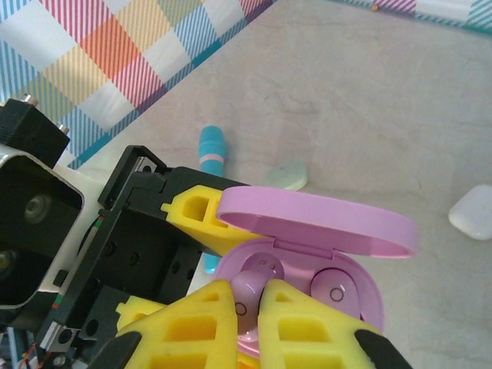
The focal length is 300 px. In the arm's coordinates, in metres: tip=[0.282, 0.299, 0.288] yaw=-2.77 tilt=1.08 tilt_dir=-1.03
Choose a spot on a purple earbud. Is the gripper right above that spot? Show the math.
Purple earbud: at (247, 290)
Spot straight below the gripper: (329, 361)
Error right in the picture ≈ 0.002 m
Error up in the picture ≈ 0.000 m
Picture right, in the arm's axes = (cos(yaw), sin(yaw)) = (cos(-2.77), sin(-2.77)) = (-0.932, -0.363)
Picture up, in the arm's axes = (-sin(yaw), cos(yaw)) = (0.363, -0.932)
Move = error right × picture right + error up × picture up = 0.002 × (-0.932, -0.363) + 0.000 × (0.363, -0.932) = (-0.002, -0.001) m
Goal = tip + move = (0.282, 0.299) + (-0.002, -0.001) = (0.280, 0.298) m
Length of the move = √((-0.002)² + (-0.001)²) = 0.002 m
Lined up (within 0.02 m)? 0.002 < 0.02, so yes
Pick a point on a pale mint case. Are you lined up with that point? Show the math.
Pale mint case: at (288, 175)
Spot straight below the gripper: (329, 361)
Error right in the picture ≈ -0.018 m
Error up in the picture ≈ 0.218 m
Picture right, in the arm's axes = (cos(yaw), sin(yaw)) = (cos(-2.77), sin(-2.77)) = (-0.932, -0.363)
Picture up, in the arm's axes = (-sin(yaw), cos(yaw)) = (0.363, -0.932)
Move = error right × picture right + error up × picture up = -0.018 × (-0.932, -0.363) + 0.218 × (0.363, -0.932) = (0.096, -0.197) m
Goal = tip + move = (0.282, 0.299) + (0.096, -0.197) = (0.378, 0.102) m
Length of the move = √(0.096² + (-0.197)²) = 0.219 m
Lined up (within 0.02 m)? 0.219 ≥ 0.02, so no
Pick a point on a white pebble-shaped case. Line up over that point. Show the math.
White pebble-shaped case: at (473, 214)
Spot straight below the gripper: (329, 361)
Error right in the picture ≈ 0.169 m
Error up in the picture ≈ 0.125 m
Picture right, in the arm's axes = (cos(yaw), sin(yaw)) = (cos(-2.77), sin(-2.77)) = (-0.932, -0.363)
Picture up, in the arm's axes = (-sin(yaw), cos(yaw)) = (0.363, -0.932)
Move = error right × picture right + error up × picture up = 0.169 × (-0.932, -0.363) + 0.125 × (0.363, -0.932) = (-0.112, -0.178) m
Goal = tip + move = (0.282, 0.299) + (-0.112, -0.178) = (0.170, 0.121) m
Length of the move = √((-0.112)² + (-0.178)²) = 0.210 m
Already lined up (within 0.02 m)? 0.210 ≥ 0.02, so no
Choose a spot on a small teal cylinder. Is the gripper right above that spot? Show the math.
Small teal cylinder: at (209, 150)
Spot straight below the gripper: (329, 361)
Error right in the picture ≈ -0.132 m
Error up in the picture ≈ 0.286 m
Picture right, in the arm's axes = (cos(yaw), sin(yaw)) = (cos(-2.77), sin(-2.77)) = (-0.932, -0.363)
Picture up, in the arm's axes = (-sin(yaw), cos(yaw)) = (0.363, -0.932)
Move = error right × picture right + error up × picture up = -0.132 × (-0.932, -0.363) + 0.286 × (0.363, -0.932) = (0.227, -0.219) m
Goal = tip + move = (0.282, 0.299) + (0.227, -0.219) = (0.509, 0.080) m
Length of the move = √(0.227² + (-0.219)²) = 0.315 m
Lined up (within 0.02 m)? 0.315 ≥ 0.02, so no
